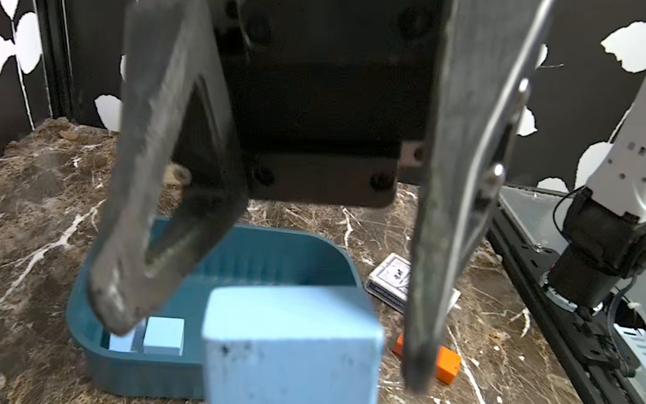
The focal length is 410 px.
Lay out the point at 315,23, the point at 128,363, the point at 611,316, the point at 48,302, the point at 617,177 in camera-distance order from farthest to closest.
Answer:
1. the point at 611,316
2. the point at 617,177
3. the point at 48,302
4. the point at 128,363
5. the point at 315,23

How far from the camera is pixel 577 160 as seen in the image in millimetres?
814

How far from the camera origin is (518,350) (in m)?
0.466

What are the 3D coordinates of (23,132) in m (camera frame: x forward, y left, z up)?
(0.604, 0.462, 0.099)

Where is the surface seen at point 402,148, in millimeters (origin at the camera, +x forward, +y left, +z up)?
(134, -23, 15)

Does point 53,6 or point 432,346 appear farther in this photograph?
point 53,6

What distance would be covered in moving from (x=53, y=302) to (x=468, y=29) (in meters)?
0.412

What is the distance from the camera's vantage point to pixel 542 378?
0.439m

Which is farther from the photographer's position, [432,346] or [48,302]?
[48,302]

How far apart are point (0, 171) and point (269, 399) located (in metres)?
0.604

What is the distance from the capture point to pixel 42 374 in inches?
11.89

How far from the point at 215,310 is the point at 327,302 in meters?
0.019

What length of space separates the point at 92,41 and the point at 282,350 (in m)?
0.757

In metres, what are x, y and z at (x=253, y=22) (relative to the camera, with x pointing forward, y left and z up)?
(0.112, 0.019, 0.043)

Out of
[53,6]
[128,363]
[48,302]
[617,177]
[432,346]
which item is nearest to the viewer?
[432,346]

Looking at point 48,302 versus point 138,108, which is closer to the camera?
point 138,108

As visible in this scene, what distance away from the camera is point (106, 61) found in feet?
2.231

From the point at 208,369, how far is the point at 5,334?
0.375m

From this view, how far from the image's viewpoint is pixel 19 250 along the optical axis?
40.2cm

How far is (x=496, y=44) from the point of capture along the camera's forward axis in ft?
0.287

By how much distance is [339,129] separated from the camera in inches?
5.29

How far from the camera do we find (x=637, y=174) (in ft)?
1.465

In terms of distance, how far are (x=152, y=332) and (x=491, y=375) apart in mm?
333
